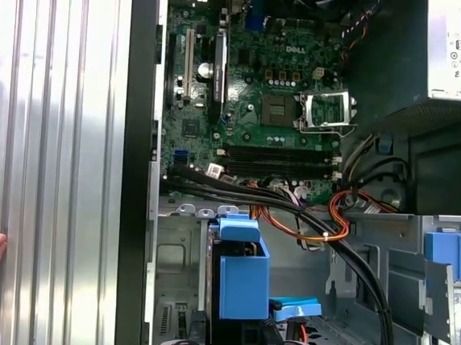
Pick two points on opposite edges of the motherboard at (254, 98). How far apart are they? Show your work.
Physical span: about 20.3 cm
Endpoints: (247, 178), (261, 22)
Span in the image = sqrt((261 - 247)^2 + (178 - 22)^2) = 157 px
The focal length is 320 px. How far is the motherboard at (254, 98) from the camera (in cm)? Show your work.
Distance = focal length * physical span / span in the image = 320 * 20.3 / 157 = 41.4 cm
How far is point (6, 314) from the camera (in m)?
0.38
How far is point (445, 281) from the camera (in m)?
0.24
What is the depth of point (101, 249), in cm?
39.5
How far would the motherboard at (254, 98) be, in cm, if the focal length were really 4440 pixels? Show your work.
Distance = focal length * physical span / span in the image = 4440 * 20.3 / 157 = 574.1 cm
